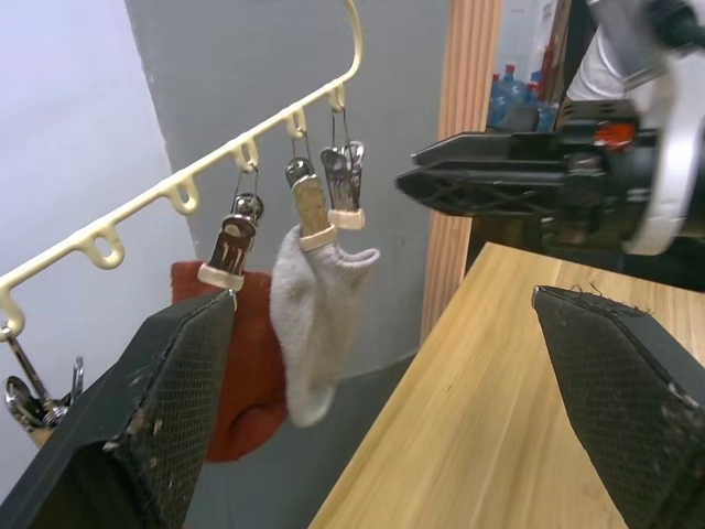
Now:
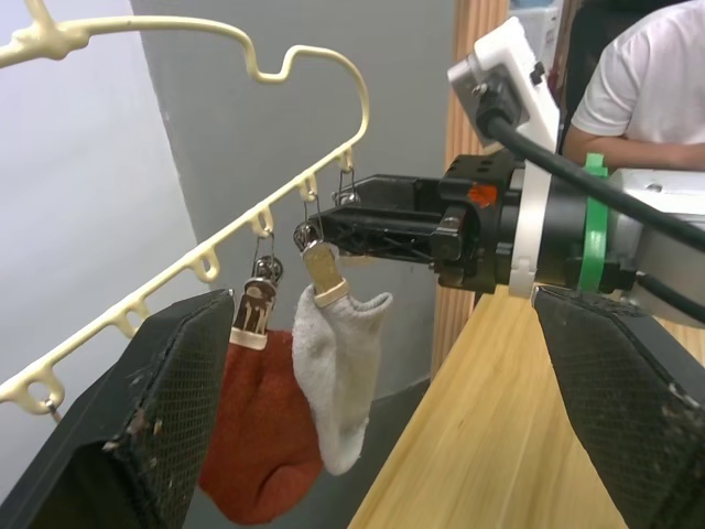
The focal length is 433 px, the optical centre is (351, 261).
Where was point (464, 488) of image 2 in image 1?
[452, 448]
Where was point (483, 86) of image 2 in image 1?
moved
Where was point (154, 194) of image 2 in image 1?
[141, 160]
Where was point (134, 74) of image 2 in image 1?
[119, 32]
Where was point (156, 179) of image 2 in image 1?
[143, 144]
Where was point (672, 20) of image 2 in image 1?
out of view
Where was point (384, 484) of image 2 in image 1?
[373, 443]
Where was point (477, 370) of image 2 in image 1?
[467, 336]
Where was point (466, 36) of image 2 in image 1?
out of view
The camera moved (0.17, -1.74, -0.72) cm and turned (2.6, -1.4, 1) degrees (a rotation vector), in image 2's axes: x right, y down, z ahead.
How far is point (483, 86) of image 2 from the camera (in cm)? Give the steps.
In image 1: it moved, so can't triangulate
Estimated depth ≈ 14.8 cm
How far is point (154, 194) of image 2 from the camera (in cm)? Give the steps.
In image 1: (141, 160)
Lens distortion: small
Without the rotation = (141, 160) rotated by (-2.6, 1.4, -1) degrees = (154, 185)
Shift in y = 185 - 194 = -9 px, too small to triangulate
Estimated depth ≈ 90.4 cm
